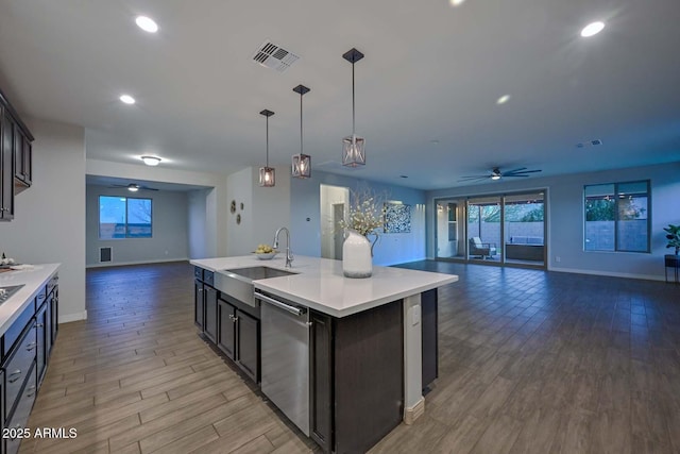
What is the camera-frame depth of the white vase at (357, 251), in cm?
219.5
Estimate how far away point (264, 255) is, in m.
3.416
